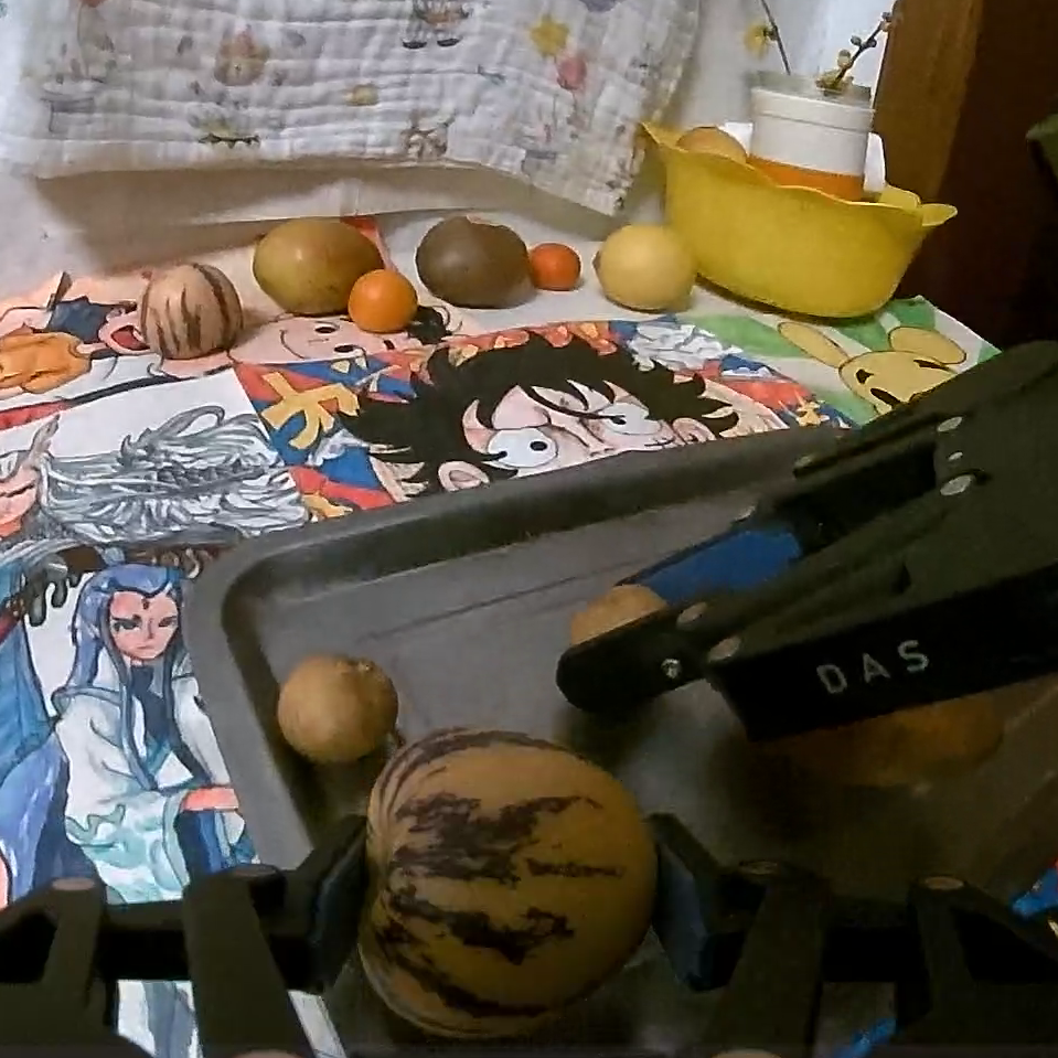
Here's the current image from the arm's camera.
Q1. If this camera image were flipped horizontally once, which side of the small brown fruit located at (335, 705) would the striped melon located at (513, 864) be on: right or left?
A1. left

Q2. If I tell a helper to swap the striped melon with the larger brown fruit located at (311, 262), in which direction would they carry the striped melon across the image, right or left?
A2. left

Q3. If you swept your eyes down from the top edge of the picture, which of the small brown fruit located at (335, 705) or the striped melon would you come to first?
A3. the small brown fruit

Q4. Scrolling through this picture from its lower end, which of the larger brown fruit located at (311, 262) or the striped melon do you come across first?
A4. the striped melon

